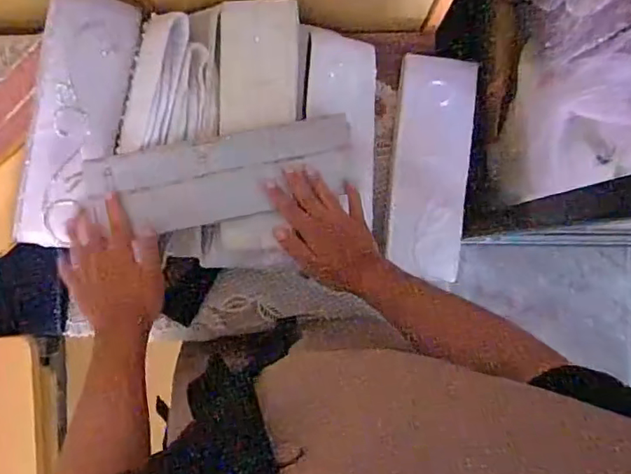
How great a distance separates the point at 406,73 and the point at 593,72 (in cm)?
21.1

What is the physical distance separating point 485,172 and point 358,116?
0.690 feet

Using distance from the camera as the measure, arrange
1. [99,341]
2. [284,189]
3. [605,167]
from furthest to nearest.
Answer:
[605,167], [284,189], [99,341]

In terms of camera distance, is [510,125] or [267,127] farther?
[510,125]

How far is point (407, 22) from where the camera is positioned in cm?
73.9

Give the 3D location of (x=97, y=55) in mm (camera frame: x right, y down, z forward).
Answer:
(-249, -207, 612)

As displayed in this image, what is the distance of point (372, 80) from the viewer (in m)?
0.681

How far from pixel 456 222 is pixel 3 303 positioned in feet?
1.908

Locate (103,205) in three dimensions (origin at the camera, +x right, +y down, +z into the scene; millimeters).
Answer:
(-232, -34, 589)

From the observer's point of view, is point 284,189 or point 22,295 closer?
point 284,189

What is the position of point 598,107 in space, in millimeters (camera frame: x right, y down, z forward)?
(329, -150, 624)

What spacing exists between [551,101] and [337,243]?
1.037ft

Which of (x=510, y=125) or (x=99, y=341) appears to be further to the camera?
(x=510, y=125)

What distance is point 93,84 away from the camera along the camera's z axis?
0.619 metres

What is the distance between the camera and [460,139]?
681 mm

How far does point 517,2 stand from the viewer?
0.627 m

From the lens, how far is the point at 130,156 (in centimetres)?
58.6

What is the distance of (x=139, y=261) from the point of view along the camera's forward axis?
56.5cm

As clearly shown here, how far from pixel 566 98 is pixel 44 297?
0.684 m

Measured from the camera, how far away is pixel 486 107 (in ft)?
2.353

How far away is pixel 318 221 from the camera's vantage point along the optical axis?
60.1cm

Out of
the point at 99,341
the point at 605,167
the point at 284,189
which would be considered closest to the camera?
the point at 99,341

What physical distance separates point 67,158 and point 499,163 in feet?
1.795
